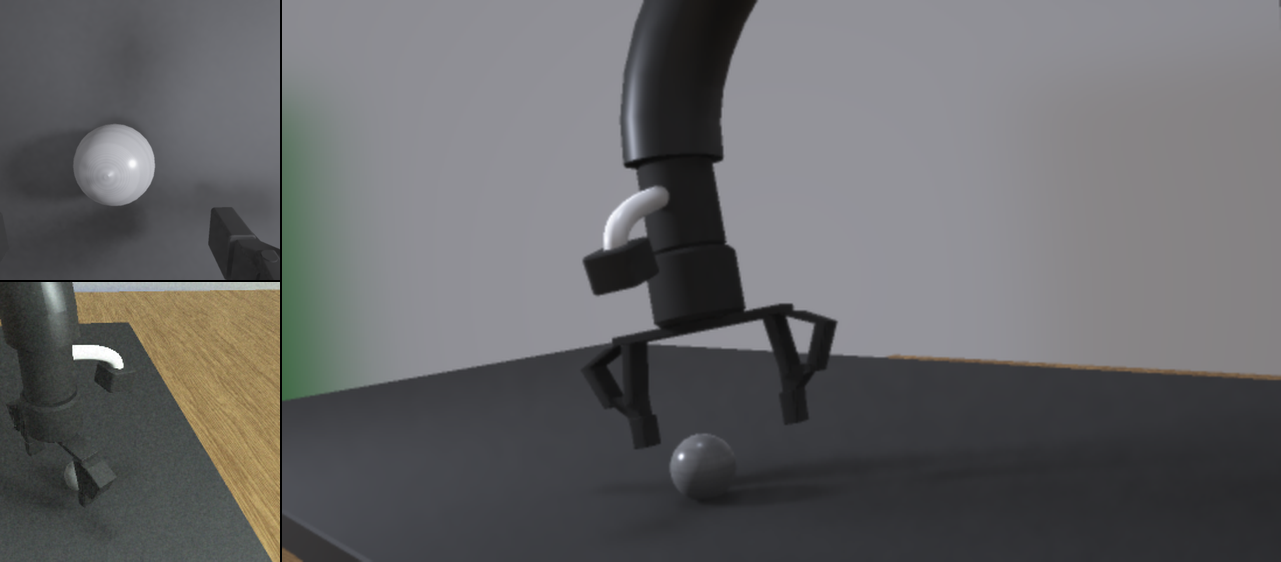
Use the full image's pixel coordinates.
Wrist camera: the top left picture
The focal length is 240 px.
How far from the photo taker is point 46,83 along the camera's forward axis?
133 millimetres

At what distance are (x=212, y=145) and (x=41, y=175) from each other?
0.102 meters

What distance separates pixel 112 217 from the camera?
14.4cm

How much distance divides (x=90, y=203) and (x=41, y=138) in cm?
4.9

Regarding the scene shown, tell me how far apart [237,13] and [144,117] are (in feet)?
0.225

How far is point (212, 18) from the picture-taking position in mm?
123

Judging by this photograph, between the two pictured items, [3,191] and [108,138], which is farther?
[3,191]

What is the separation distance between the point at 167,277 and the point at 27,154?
0.115 m

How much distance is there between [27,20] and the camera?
0.128 meters

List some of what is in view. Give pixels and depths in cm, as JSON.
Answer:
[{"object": "ball", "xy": [114, 164], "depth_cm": 9.8}]

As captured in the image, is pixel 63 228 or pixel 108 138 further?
pixel 63 228

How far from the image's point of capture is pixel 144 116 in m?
0.133

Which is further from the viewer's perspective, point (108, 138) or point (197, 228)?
point (197, 228)

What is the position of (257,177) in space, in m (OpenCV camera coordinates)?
(0.063, 0.020, 0.135)

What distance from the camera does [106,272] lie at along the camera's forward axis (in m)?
0.151

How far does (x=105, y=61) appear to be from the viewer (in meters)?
0.129

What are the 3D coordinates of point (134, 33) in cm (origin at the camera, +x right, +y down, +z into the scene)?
(-0.3, -5.6, 12.6)

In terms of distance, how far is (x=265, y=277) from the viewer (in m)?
0.073
